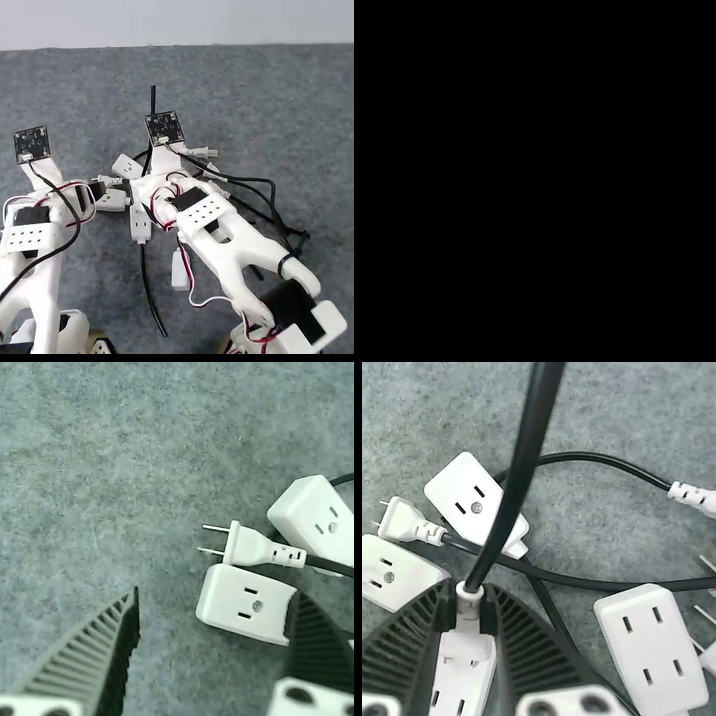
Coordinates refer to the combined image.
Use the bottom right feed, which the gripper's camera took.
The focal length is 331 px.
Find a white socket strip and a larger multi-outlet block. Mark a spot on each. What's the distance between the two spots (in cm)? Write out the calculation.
White socket strip: pixel (462, 671), depth ~ 14.9 cm
Larger multi-outlet block: pixel (654, 646), depth ~ 13.3 cm
Gap across the image ~ 8.0 cm
Depth gap = 14.9 - 13.3 = 1.6 cm
Distance = sqrt(gap across the image**2 + depth gap**2) = sqrt(8.0**2 + 1.6**2) = 8.2 cm
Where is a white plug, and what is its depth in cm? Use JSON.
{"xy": [467, 592], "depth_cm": 12.1}
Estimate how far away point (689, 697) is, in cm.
13.1
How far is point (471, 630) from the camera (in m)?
0.133
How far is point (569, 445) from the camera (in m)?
0.180
